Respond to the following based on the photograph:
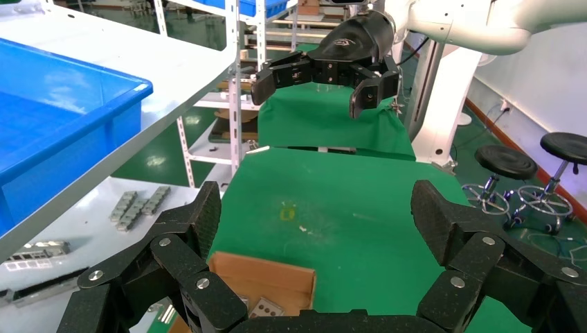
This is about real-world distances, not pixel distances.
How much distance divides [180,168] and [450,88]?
1.994 meters

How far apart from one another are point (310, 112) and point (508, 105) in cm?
263.7

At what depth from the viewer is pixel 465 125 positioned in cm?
340.2

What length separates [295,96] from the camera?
1.479m

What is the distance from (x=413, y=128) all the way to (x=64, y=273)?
191.3cm

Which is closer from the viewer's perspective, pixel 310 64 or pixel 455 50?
pixel 310 64

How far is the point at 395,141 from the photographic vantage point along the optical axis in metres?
1.485

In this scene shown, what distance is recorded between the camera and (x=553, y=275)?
9.0 cm

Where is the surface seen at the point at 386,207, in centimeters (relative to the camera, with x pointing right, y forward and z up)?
(22.9, 74.6, -9.1)

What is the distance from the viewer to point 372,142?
1.480m

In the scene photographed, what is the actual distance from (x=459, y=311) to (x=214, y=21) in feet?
18.408

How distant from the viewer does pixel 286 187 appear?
785mm

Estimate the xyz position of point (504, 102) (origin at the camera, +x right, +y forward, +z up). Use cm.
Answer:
(217.0, 308.4, 70.1)

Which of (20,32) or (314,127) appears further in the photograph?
(314,127)

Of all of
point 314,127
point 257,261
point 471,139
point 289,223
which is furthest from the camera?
point 471,139

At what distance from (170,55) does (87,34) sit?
0.199m

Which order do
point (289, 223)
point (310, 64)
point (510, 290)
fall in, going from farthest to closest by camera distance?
point (289, 223), point (310, 64), point (510, 290)

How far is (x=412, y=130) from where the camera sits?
6.497 ft

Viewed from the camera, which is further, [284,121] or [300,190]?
[284,121]

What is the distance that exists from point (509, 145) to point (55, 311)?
11.851 feet

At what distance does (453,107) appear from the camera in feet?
6.095

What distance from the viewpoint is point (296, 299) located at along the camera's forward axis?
52.2 cm

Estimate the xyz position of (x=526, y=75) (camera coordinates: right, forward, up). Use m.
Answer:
(2.209, 2.838, 0.896)
